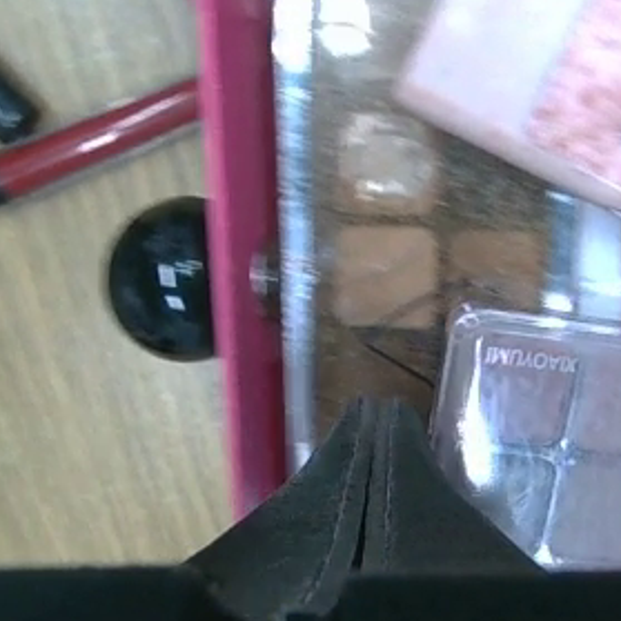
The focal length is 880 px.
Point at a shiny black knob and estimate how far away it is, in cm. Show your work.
Location: (161, 281)
Endpoints: (153, 205), (163, 356)
Size in the image = √((163 - 153)² + (356 - 205)²) = 151 px
Real size ≈ 2.7 cm
Distance = focal length · real size / size in the image = 880 · 2.7 / 151 = 15.7 cm
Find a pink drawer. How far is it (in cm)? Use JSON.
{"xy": [234, 96], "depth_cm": 13.7}
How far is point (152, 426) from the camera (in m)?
0.247
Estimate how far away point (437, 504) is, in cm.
9.6
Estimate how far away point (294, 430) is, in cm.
16.1
